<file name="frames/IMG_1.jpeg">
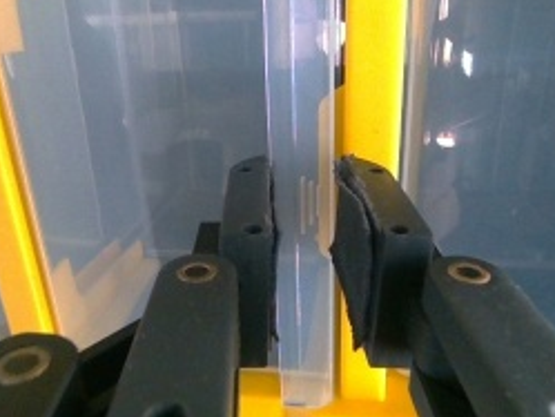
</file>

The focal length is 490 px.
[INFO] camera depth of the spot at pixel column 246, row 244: 3.2 inches
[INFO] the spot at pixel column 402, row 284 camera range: 3.2 inches
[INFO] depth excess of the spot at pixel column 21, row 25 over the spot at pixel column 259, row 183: 0.8 inches
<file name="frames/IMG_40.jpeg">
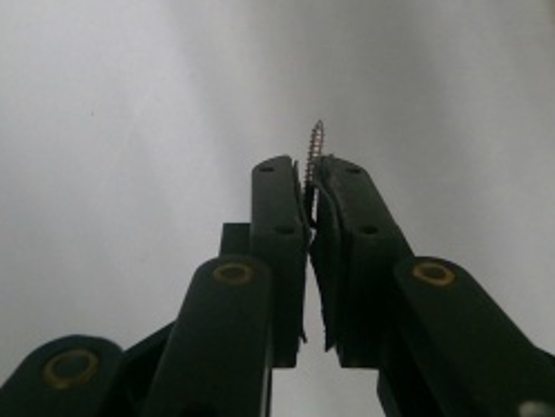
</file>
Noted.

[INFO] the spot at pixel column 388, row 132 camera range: 7.9 inches
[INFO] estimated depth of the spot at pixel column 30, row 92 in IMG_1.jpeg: 4.9 inches
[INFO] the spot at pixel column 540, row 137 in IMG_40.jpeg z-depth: 8.2 inches
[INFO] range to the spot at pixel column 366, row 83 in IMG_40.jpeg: 7.8 inches
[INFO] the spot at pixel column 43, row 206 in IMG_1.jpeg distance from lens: 5.2 inches
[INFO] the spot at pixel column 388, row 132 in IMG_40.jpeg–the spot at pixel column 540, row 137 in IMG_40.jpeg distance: 2.6 inches
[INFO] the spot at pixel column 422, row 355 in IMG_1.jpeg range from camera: 3.1 inches
